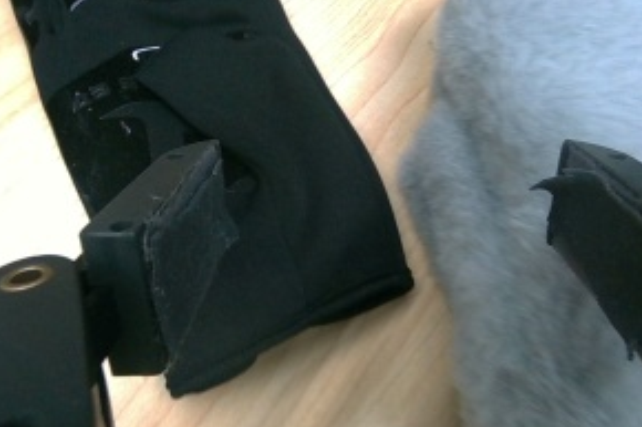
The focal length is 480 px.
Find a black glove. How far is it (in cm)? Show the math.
Position in the image: (171, 63)
Edges: (73, 174), (312, 64)
Size in the image = √((312 - 73)² + (174 - 64)²) = 263 px
Physical size ≈ 9.4 cm
Distance from the camera = focal length · physical size / size in the image = 480 · 9.4 / 263 = 17.2 cm
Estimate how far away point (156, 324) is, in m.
0.075
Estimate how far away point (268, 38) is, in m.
0.190
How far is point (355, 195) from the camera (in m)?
0.165
